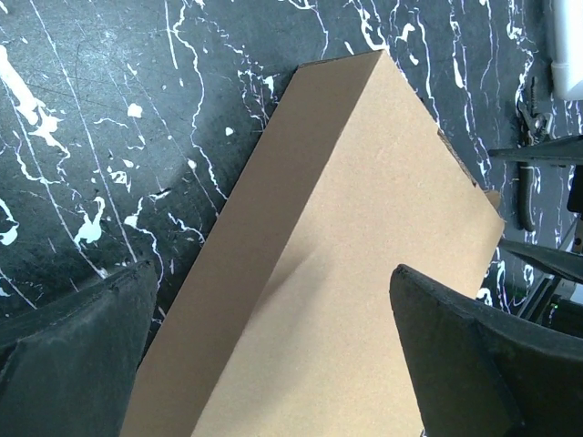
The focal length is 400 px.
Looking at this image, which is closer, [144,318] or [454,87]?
[144,318]

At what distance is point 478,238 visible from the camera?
0.267m

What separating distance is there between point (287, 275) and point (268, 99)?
10.4 cm

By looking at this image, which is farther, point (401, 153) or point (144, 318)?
point (401, 153)

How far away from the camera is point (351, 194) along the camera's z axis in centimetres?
18.0

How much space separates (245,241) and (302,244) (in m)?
0.029

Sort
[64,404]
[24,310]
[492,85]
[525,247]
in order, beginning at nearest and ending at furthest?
[64,404]
[24,310]
[525,247]
[492,85]

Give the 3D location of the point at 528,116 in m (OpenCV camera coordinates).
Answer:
(0.249, -0.107, 0.419)

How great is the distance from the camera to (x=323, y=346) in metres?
0.184

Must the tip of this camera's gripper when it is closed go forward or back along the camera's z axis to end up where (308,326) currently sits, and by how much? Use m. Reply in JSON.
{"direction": "forward", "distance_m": 0.027}

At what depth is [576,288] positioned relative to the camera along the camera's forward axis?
1.993ft

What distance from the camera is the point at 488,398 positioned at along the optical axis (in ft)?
0.266

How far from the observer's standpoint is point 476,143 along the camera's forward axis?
0.372 metres

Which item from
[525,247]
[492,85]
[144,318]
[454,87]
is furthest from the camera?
[492,85]

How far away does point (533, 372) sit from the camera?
6.7 centimetres

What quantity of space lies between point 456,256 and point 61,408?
0.757 ft

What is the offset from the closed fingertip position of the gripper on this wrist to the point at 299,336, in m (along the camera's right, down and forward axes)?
(0.011, 0.033, 0.024)

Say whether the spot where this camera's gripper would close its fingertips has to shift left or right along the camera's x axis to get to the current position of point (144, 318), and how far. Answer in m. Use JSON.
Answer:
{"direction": "left", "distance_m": 0.043}

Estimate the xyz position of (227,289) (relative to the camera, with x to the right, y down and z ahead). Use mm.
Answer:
(-28, 32, 173)

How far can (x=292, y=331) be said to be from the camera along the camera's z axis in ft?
0.559

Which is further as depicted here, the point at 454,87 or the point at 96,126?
the point at 454,87

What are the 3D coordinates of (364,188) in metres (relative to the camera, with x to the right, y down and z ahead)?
(0.034, -0.014, 0.186)

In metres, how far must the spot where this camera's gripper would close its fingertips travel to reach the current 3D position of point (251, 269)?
0.022

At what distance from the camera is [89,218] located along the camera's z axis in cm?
16.7

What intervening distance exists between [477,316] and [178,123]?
151mm

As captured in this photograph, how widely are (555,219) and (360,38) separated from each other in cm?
44.9

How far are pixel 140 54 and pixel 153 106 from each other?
2.3 cm
